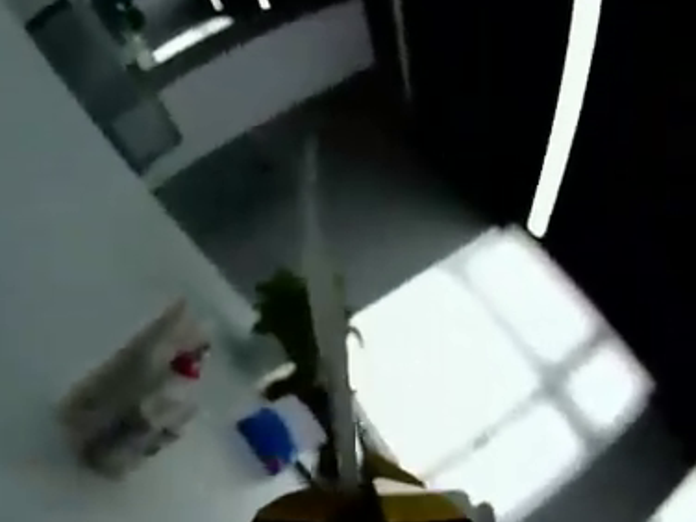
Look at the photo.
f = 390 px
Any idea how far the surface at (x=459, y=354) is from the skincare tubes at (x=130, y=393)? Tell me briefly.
7.7 ft or so.
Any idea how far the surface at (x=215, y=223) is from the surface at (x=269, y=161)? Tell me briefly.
2.3 ft or so.
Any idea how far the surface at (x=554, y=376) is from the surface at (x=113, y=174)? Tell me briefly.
8.5 ft or so.
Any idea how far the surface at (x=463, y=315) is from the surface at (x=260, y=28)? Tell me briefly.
8.1 ft or so.
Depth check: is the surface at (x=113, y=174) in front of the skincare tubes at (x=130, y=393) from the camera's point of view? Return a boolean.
false
